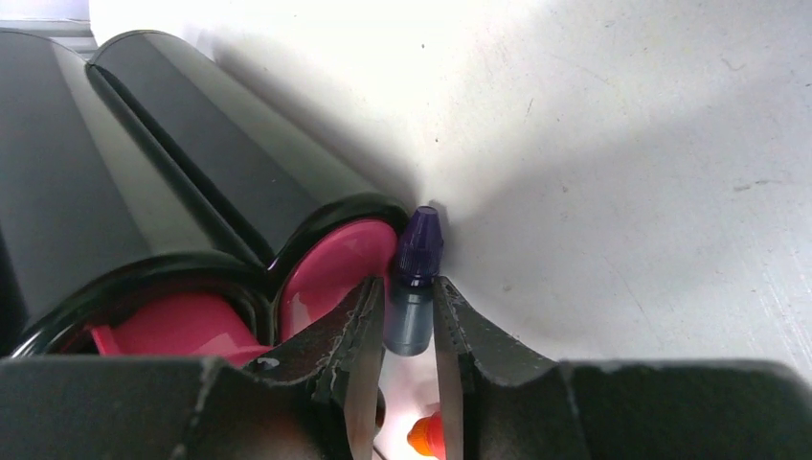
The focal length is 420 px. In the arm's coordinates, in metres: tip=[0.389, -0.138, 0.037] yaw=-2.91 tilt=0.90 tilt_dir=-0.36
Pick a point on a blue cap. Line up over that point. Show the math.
Blue cap: pixel (421, 239)
Going straight down, the gripper lands at: (407, 285)
Gap right in the picture ~ 0.002 m
Gap up in the picture ~ 0.017 m
Picture right, in the arm's axes = (cos(yaw), sin(yaw)) = (cos(-2.91), sin(-2.91)) = (-0.973, -0.230)
Picture up, in the arm's axes = (-sin(yaw), cos(yaw)) = (0.230, -0.973)
Move = gap right * picture right + gap up * picture up = 0.002 * (-0.973, -0.230) + 0.017 * (0.230, -0.973) = (0.002, -0.017) m
New position = tip + move = (0.389, -0.138) + (0.002, -0.017) = (0.391, -0.155) m
Length of the move = sqrt(0.002**2 + (-0.017)**2) = 0.017 m
Lined up before moving (within 0.02 m)? 0.017 < 0.02, so yes
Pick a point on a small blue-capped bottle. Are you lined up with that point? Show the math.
Small blue-capped bottle: pixel (416, 267)
Going straight down, the gripper lands at: (407, 285)
Gap right in the picture ~ 0.002 m
Gap up in the picture ~ 0.007 m
Picture right, in the arm's axes = (cos(yaw), sin(yaw)) = (cos(-2.91), sin(-2.91)) = (-0.973, -0.230)
Picture up, in the arm's axes = (-sin(yaw), cos(yaw)) = (0.230, -0.973)
Move = gap right * picture right + gap up * picture up = 0.002 * (-0.973, -0.230) + 0.007 * (0.230, -0.973) = (0.000, -0.007) m
New position = tip + move = (0.389, -0.138) + (0.000, -0.007) = (0.389, -0.145) m
Length of the move = sqrt(0.000**2 + (-0.007)**2) = 0.007 m
Lined up (within 0.02 m)? 0.007 < 0.02, so yes
